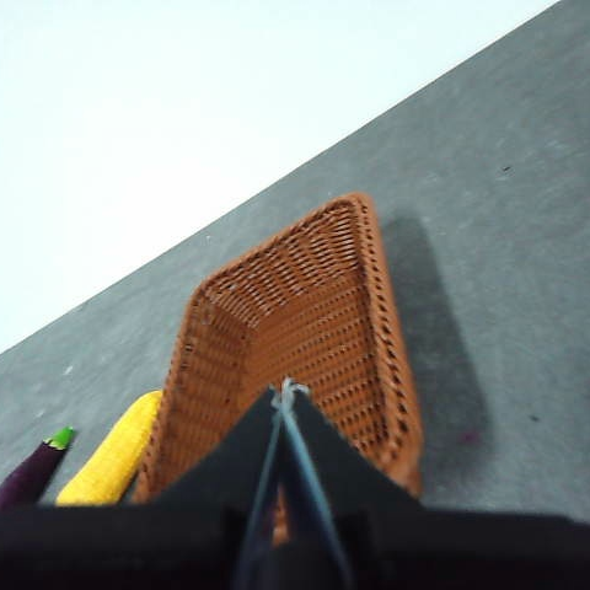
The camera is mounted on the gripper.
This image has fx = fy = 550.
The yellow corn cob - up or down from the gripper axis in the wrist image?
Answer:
Down.
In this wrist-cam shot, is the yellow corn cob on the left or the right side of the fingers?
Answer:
Left.
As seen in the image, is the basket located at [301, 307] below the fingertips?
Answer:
No.
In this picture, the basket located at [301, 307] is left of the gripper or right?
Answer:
Right.
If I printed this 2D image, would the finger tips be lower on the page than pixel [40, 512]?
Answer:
No.
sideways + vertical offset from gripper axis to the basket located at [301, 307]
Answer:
Right by 1.2 cm, down by 11.6 cm.
